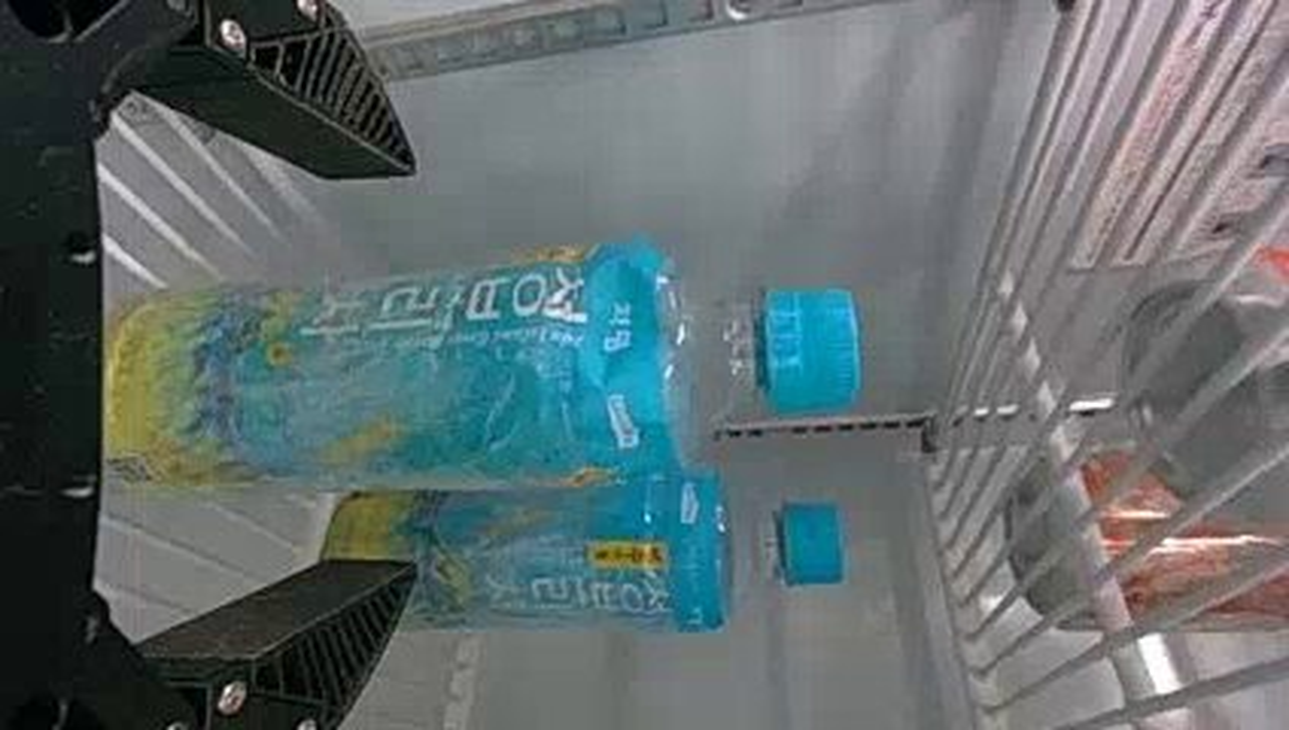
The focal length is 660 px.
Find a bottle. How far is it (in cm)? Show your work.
Location: (615, 555)
Edge pixels: (323, 553), (840, 553)
Size in the image = 840 - 323 = 517 px
Real size ≈ 20.1 cm
Depth = focal length * real size / size in the image = 660 * 20.1 / 517 = 25.7 cm
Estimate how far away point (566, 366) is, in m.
0.149
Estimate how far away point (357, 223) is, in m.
0.287
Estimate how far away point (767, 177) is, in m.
0.262
